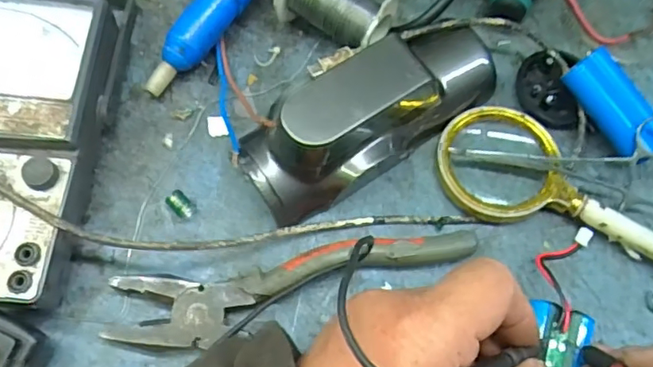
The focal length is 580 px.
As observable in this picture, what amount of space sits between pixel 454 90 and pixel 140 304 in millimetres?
207

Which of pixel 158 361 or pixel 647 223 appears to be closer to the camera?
pixel 158 361

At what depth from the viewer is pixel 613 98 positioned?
0.32 m

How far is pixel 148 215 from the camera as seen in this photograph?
318 millimetres

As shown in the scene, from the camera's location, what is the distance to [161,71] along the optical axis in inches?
13.05

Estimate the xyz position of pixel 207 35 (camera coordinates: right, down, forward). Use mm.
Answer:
(-69, -86, 333)

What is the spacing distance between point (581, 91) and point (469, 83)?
6.2cm

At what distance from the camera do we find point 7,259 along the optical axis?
0.886 feet

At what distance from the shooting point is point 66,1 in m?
0.31

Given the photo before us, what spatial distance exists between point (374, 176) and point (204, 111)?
4.22 inches

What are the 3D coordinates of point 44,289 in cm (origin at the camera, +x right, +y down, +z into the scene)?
(-13.3, 5.0, 27.1)

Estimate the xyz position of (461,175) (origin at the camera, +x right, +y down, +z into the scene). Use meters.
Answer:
(0.077, -0.005, 0.328)

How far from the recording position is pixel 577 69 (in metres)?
0.32

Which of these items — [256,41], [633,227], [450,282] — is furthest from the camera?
[256,41]

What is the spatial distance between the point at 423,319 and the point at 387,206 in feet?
0.41

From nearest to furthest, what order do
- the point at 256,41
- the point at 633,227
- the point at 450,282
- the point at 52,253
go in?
1. the point at 450,282
2. the point at 52,253
3. the point at 633,227
4. the point at 256,41

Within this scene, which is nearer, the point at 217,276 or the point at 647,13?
the point at 217,276

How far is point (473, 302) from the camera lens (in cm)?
21.2

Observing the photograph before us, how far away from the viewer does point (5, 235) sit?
0.27 m

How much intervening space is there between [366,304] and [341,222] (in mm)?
95

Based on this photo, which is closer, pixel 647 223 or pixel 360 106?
pixel 360 106

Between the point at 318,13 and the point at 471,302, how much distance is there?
0.19 metres

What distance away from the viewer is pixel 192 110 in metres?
0.34
